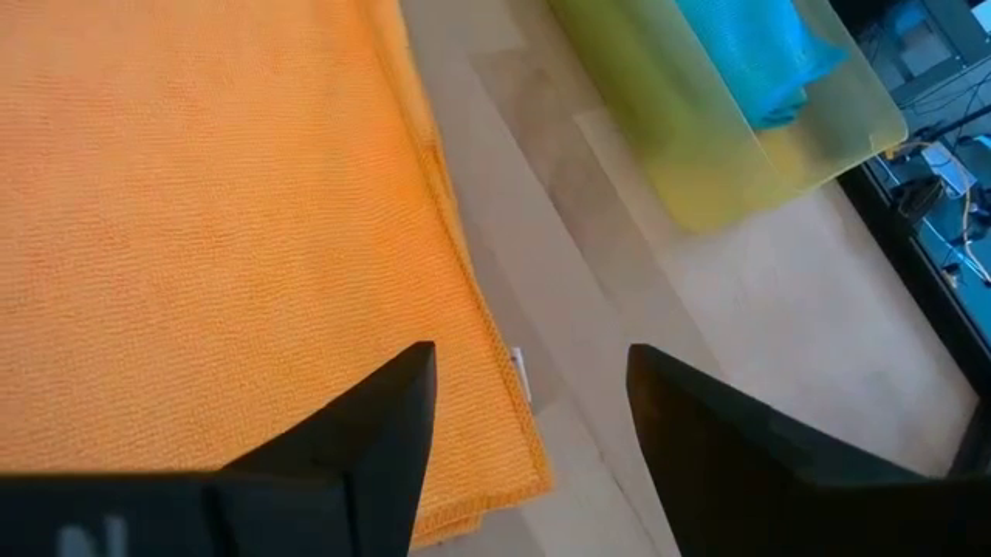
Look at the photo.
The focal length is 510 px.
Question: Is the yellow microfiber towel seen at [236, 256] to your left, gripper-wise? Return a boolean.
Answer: true

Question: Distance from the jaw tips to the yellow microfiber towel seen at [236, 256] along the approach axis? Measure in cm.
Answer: 7.7 centimetres

